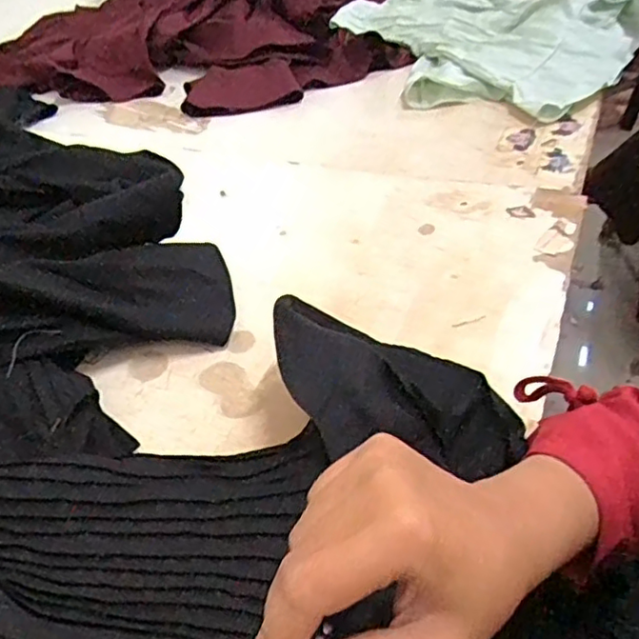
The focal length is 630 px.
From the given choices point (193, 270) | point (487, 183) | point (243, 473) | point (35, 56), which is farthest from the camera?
point (35, 56)

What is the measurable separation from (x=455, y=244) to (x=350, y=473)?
0.462 meters

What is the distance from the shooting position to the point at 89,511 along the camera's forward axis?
36.1 centimetres

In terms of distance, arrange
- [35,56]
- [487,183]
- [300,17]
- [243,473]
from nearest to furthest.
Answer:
1. [243,473]
2. [487,183]
3. [35,56]
4. [300,17]

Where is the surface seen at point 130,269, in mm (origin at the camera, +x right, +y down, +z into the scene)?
(-175, -47, 576)

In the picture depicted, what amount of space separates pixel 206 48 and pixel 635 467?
99.3 cm

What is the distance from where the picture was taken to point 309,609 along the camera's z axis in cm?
19.0

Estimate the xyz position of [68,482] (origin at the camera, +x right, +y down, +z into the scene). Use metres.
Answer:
(-0.156, 0.101, 0.381)

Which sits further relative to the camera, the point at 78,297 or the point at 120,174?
the point at 120,174

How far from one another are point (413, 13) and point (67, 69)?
0.592 meters

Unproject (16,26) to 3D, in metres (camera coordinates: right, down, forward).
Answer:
(-0.666, -0.644, 1.363)

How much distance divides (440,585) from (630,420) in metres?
0.209

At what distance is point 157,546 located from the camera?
335 millimetres

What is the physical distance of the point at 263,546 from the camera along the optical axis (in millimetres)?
333

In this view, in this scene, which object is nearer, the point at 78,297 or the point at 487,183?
the point at 78,297

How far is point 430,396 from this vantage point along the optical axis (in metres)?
0.465

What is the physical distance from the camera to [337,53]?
3.306ft

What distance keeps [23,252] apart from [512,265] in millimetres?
461

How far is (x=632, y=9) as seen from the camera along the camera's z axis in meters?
1.048

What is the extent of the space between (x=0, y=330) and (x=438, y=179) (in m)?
0.502

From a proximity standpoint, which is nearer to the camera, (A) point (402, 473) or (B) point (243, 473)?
(A) point (402, 473)

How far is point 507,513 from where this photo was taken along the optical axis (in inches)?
9.75

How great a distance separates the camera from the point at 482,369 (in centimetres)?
51.5
